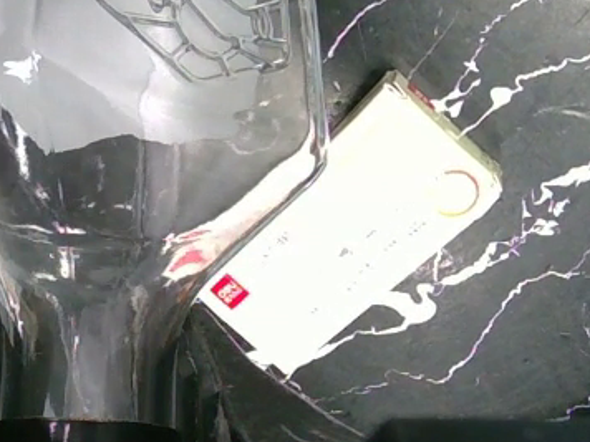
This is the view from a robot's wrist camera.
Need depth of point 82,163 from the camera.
0.106 meters.
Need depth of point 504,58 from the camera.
0.276 meters.
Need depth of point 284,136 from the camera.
0.119 meters.
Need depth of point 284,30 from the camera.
0.120 meters.
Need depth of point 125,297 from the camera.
0.109 meters.
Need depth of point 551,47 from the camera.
0.272 meters.
